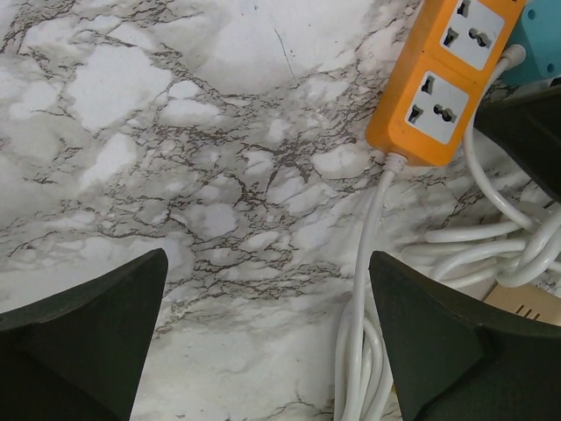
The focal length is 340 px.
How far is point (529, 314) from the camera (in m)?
0.24
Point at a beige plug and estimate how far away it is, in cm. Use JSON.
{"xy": [529, 302], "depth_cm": 25.0}
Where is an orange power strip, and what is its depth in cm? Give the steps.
Location: (457, 41)
Endpoints: (401, 51), (482, 90)
Apparent size = √((482 - 401)² + (90 - 51)²) = 90 px
True size ≈ 5.5 cm
Depth = focal length × true size / apparent size = 340 × 5.5 / 90 = 20.8 cm
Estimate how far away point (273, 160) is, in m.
0.22
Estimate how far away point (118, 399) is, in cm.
10.6
